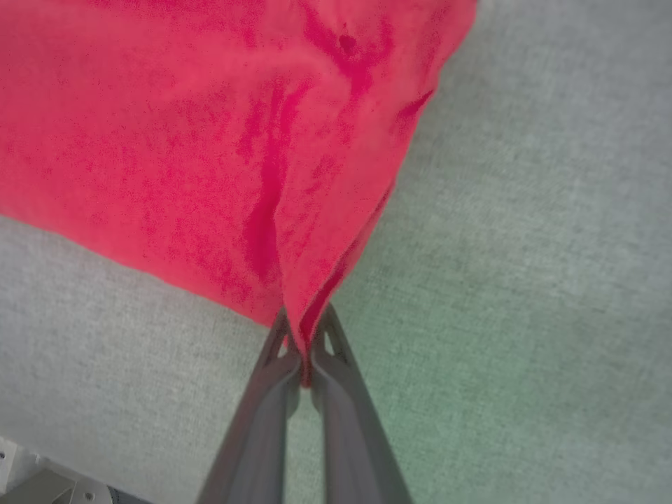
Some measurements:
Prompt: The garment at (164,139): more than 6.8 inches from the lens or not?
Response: No

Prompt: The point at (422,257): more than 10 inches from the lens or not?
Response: No

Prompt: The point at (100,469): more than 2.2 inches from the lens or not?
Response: Yes

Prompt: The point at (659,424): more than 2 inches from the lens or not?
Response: Yes

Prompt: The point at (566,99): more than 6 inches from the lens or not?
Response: No

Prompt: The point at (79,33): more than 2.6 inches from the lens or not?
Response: Yes

